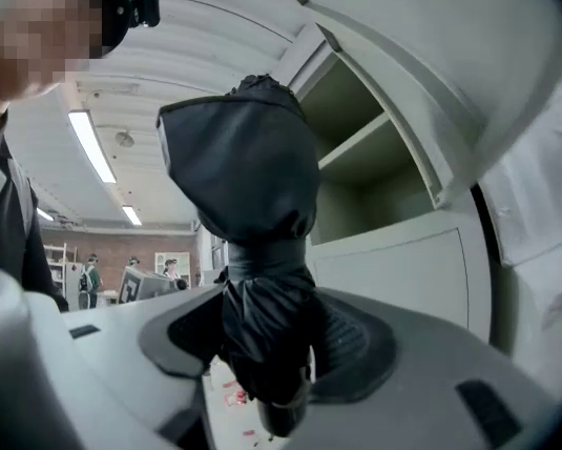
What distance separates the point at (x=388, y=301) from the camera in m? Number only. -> 0.219
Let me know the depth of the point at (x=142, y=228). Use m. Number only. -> 3.415
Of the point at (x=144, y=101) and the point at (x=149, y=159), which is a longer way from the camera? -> point at (x=149, y=159)
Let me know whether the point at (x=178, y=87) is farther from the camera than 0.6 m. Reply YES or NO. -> YES
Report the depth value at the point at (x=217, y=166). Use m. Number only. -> 0.067
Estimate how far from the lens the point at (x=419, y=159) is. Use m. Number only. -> 0.175
